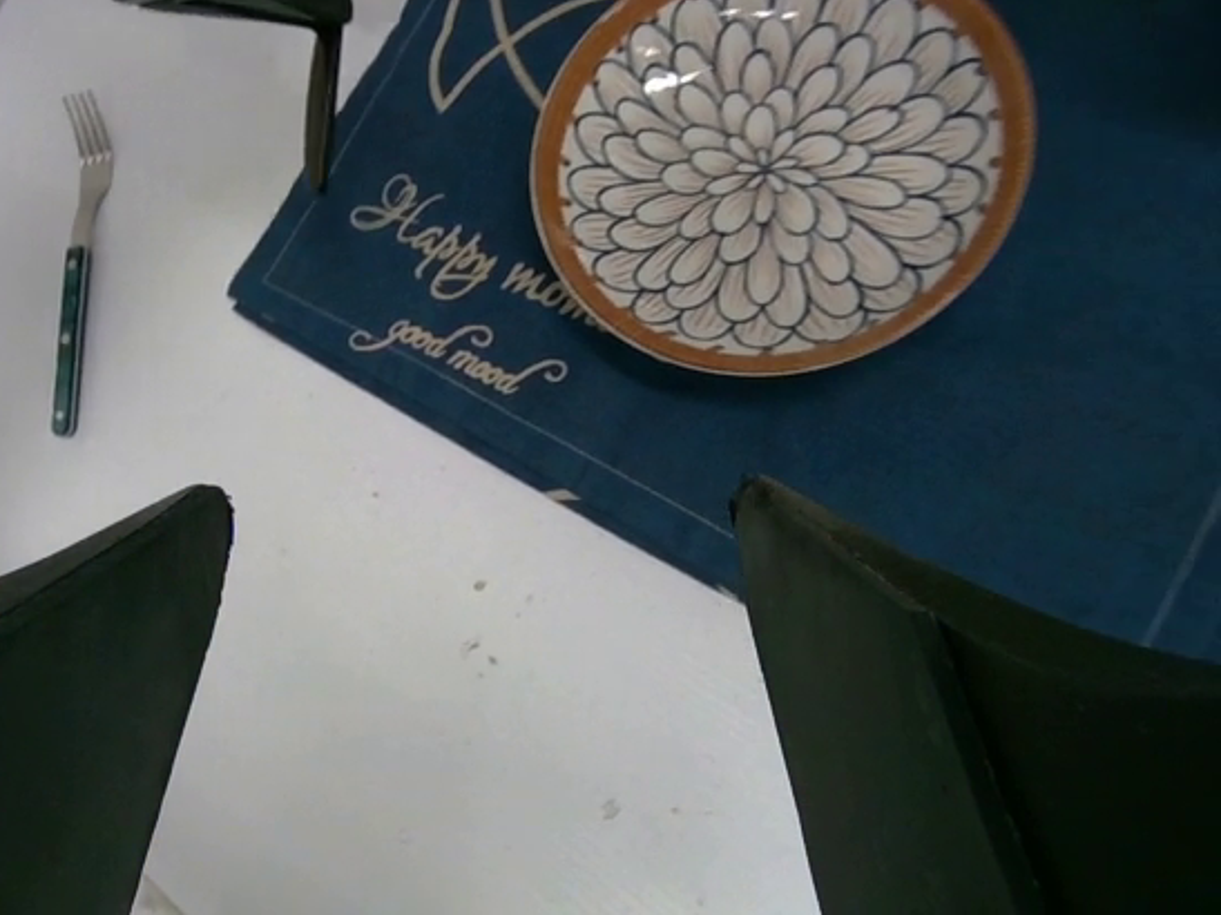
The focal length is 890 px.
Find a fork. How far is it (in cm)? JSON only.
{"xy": [92, 139], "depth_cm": 55.7}
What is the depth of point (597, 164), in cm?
41.7
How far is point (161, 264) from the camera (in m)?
0.513
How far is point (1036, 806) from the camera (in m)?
0.064
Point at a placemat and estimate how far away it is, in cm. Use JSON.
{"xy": [1030, 445], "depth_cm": 34.2}
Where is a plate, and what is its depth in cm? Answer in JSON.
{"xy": [782, 150], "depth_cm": 39.8}
